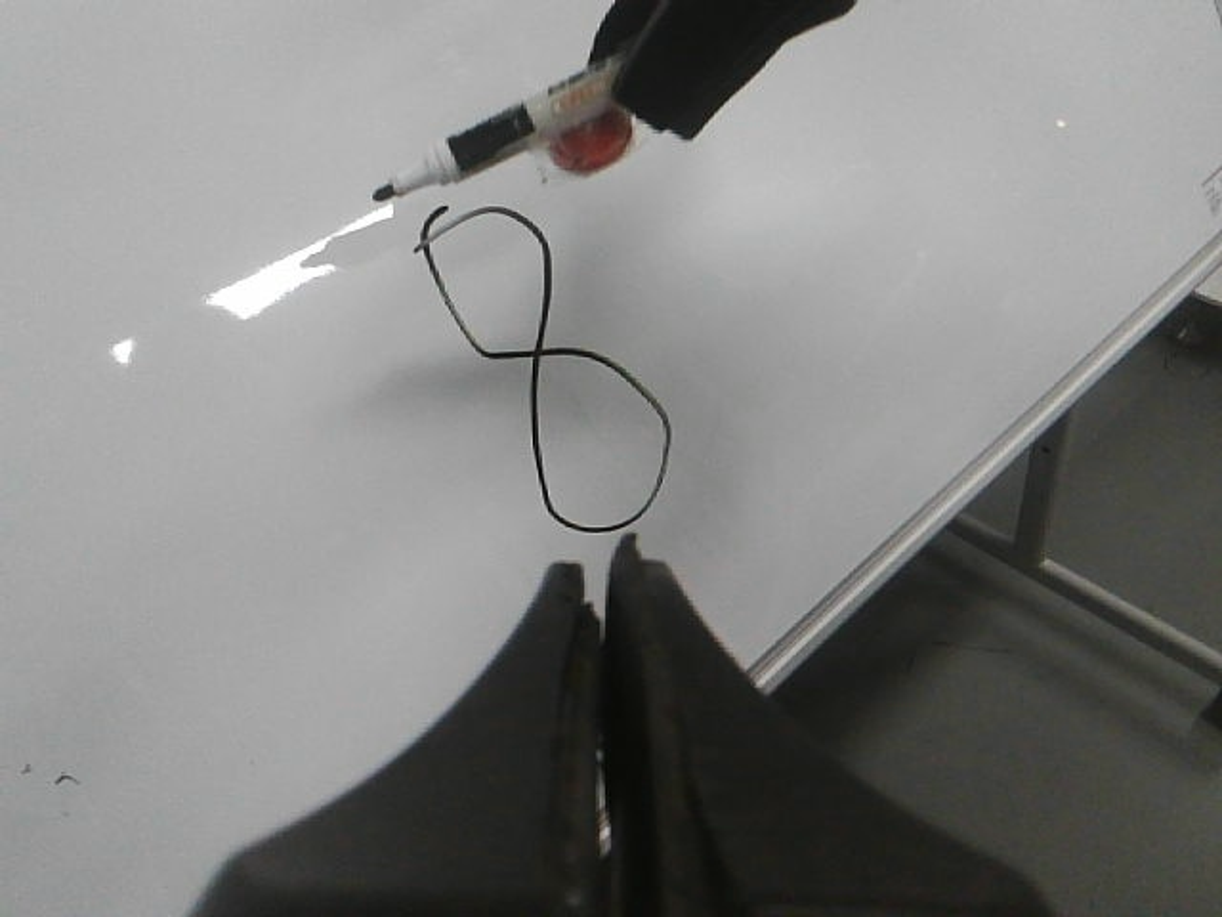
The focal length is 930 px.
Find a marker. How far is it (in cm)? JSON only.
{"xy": [575, 100], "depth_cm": 30.0}
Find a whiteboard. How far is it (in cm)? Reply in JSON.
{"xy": [277, 533], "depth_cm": 35.8}
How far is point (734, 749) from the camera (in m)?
0.078
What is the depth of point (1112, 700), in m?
1.230
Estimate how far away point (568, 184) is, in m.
0.418
